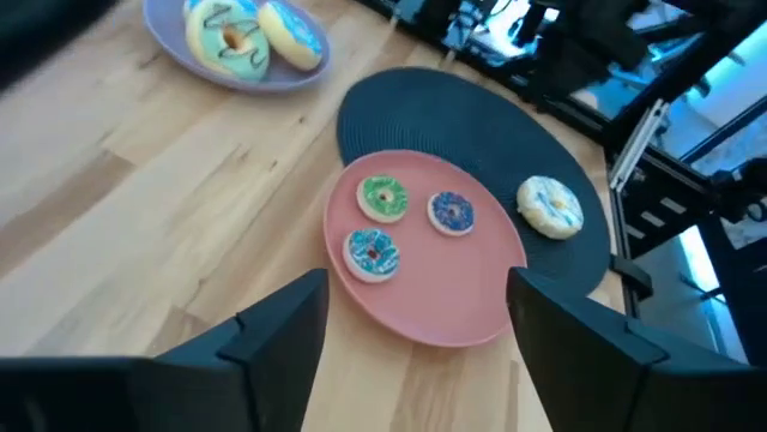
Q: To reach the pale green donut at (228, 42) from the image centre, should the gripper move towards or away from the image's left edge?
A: towards
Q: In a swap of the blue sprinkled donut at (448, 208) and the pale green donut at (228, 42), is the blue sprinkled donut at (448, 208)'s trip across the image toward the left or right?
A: left
